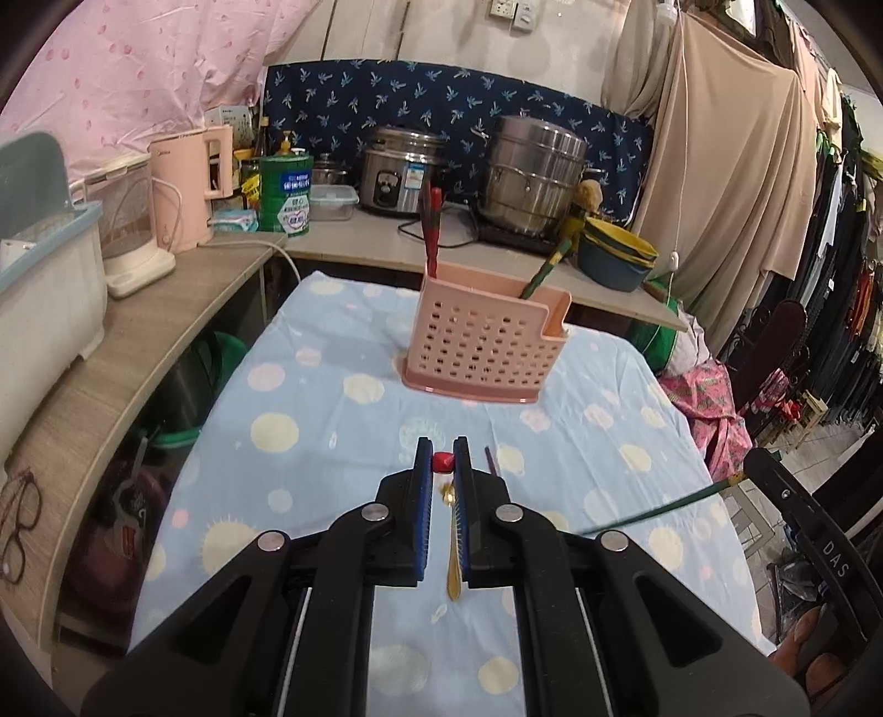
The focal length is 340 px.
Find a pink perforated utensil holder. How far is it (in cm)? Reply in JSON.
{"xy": [486, 342], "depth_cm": 38.0}
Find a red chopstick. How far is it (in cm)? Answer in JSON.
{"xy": [443, 462], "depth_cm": 12.3}
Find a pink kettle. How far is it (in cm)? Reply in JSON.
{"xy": [191, 182], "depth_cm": 44.9}
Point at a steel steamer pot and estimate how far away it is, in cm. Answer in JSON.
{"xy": [530, 177], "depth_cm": 75.1}
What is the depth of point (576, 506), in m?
0.33
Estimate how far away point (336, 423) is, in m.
0.35
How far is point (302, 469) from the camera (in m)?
0.29
